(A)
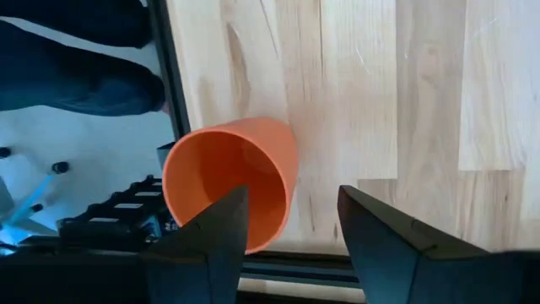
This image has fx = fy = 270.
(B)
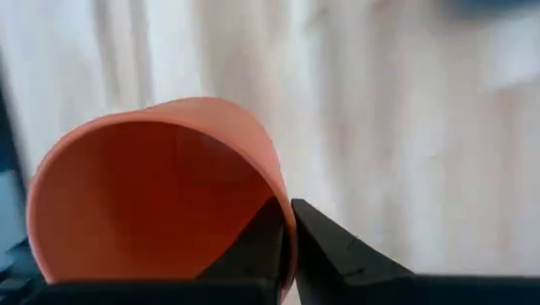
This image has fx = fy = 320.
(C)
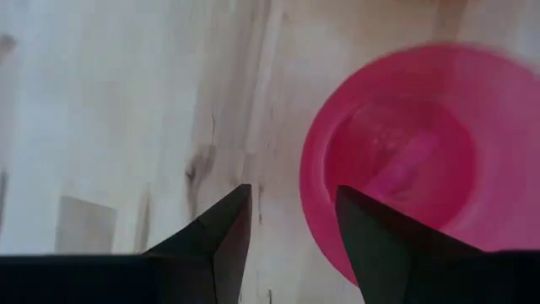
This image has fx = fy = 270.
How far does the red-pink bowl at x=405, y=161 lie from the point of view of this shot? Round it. about 0.15 m
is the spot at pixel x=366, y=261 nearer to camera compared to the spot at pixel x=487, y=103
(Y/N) Y
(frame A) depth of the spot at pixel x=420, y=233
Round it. about 0.07 m
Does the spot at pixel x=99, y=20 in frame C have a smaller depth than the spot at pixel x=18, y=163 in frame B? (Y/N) Y
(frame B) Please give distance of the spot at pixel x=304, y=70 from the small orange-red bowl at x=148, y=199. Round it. about 0.17 m
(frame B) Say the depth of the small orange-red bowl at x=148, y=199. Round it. about 0.14 m
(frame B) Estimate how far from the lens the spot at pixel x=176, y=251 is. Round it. about 0.13 m
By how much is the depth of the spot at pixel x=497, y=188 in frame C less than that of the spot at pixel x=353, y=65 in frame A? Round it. 0.07 m
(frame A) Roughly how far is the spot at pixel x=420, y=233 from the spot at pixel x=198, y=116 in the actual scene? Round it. about 0.23 m
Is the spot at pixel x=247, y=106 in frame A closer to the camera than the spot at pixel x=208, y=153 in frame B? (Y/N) N
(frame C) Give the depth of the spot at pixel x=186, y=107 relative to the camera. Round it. about 0.17 m
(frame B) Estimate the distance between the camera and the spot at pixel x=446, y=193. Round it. about 0.26 m
